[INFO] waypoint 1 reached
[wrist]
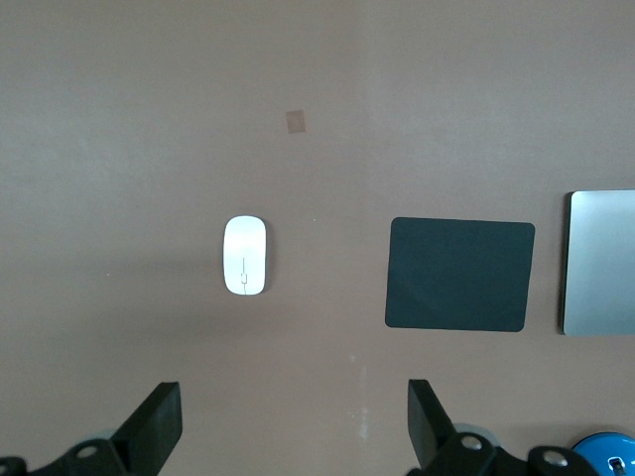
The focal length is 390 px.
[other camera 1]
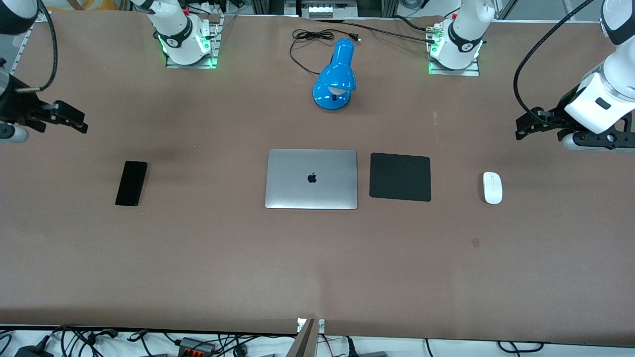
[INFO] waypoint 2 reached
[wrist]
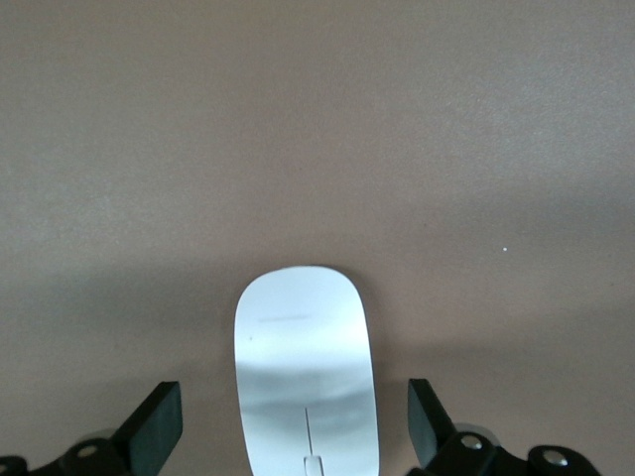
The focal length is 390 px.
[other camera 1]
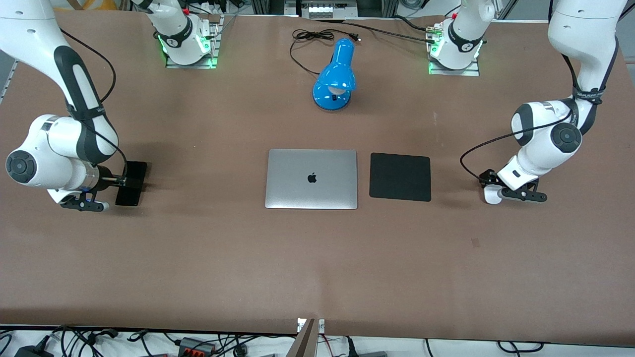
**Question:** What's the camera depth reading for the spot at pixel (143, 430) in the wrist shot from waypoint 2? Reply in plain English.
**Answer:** It's about 119 millimetres away.

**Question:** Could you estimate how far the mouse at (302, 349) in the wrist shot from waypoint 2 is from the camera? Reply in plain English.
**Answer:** It's 164 millimetres away.

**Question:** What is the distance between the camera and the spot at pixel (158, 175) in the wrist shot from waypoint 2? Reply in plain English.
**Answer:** Approximately 172 millimetres.

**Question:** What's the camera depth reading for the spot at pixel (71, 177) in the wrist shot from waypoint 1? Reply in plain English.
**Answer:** Somewhere near 533 millimetres.

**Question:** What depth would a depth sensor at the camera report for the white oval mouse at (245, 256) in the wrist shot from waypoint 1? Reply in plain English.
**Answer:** Depth: 535 millimetres.

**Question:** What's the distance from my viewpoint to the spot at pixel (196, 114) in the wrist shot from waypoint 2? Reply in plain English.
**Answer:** 170 millimetres.

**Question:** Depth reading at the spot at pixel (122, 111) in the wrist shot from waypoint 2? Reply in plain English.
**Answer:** I'd estimate 171 millimetres.

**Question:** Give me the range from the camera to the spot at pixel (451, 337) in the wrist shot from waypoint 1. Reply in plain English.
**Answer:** The spot at pixel (451, 337) in the wrist shot from waypoint 1 sits about 565 millimetres away.

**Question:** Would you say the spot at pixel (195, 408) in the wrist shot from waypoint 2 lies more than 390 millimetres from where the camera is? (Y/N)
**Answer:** N.

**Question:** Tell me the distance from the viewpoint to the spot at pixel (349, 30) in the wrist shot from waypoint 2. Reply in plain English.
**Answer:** The camera is 164 millimetres from the spot at pixel (349, 30) in the wrist shot from waypoint 2.

